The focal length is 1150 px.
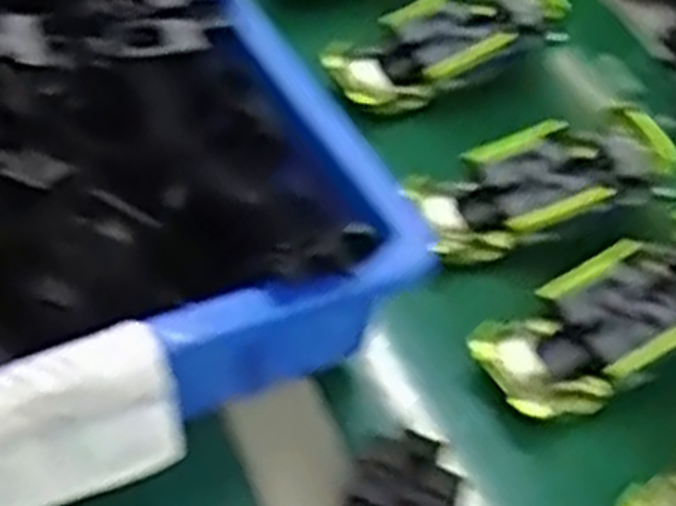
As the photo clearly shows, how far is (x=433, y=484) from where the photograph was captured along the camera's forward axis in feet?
1.514

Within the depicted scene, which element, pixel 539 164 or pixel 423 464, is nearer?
pixel 423 464

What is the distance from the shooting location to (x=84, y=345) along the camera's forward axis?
1.327 feet

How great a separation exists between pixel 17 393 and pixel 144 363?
0.046 meters

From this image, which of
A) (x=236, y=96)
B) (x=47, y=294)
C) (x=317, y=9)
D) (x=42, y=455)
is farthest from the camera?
(x=317, y=9)

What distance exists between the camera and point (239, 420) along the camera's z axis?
48.3 centimetres

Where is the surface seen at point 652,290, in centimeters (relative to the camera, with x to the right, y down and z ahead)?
(14.4, 1.7, 53.2)

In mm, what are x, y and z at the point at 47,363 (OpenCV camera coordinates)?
(-102, 39, 397)

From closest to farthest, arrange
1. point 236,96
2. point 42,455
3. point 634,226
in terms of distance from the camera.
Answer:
1. point 42,455
2. point 236,96
3. point 634,226

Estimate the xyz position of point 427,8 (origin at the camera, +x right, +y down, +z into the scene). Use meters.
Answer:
(0.052, -0.142, 0.673)

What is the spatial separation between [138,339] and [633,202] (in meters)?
0.281

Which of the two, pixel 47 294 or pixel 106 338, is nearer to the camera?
pixel 106 338

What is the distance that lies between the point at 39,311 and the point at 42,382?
7.8 cm

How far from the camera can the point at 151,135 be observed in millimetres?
496

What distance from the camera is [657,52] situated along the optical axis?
72.8 centimetres

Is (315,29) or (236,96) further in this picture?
(315,29)

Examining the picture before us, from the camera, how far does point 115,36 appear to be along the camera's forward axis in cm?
48.1

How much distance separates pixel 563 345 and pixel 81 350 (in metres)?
0.227

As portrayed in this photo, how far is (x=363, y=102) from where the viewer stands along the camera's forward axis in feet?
2.088

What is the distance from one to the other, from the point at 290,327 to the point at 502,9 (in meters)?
0.308

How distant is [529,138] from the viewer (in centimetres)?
59.5

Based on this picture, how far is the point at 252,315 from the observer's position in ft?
1.389

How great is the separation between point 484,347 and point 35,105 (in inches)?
8.68
